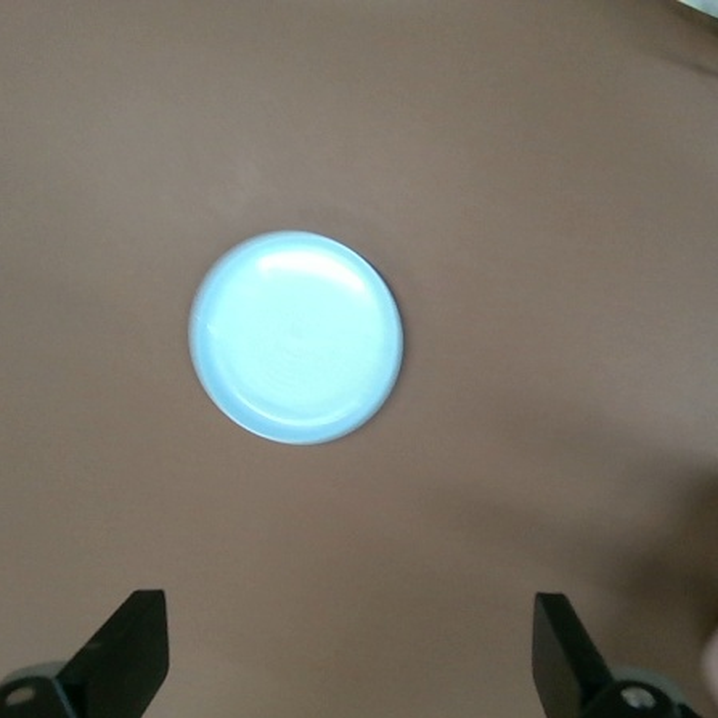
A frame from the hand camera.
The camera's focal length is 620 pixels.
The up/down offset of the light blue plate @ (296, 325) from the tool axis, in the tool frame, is 3 inches up.
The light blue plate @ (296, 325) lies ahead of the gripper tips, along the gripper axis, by 16 inches.
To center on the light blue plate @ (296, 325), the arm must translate left.
